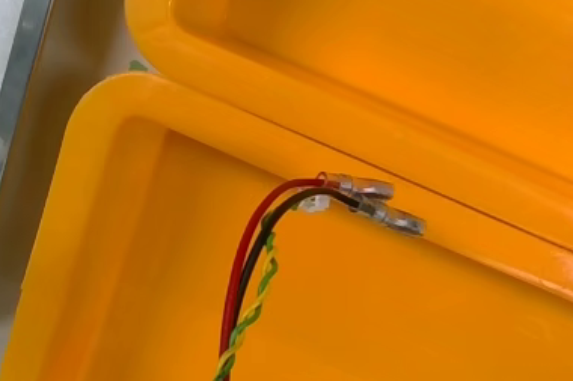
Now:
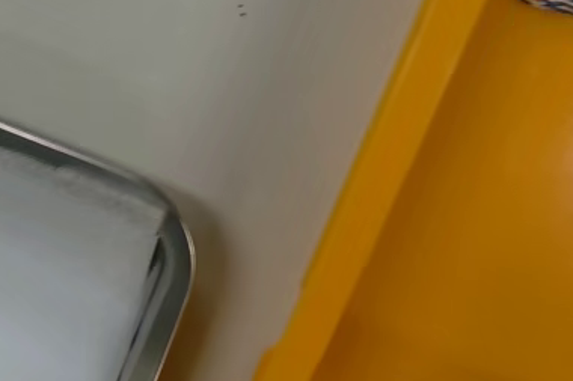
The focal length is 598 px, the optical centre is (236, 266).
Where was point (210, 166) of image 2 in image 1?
out of view
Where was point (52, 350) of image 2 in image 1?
out of view
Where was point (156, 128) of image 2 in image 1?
out of view
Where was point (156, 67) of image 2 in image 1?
out of view
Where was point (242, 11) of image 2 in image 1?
out of view
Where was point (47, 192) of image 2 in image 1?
out of view
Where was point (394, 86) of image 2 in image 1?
out of view
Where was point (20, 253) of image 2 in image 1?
out of view
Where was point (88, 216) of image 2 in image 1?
out of view
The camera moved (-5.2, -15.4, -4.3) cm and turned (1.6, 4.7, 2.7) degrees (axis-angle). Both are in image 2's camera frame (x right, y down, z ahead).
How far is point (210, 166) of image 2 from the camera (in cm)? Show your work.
Same point in image 1: out of view, so can't triangulate
Depth ≈ 26.5 cm
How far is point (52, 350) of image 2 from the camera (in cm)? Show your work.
Same point in image 1: out of view, so can't triangulate
Depth ≈ 28.4 cm
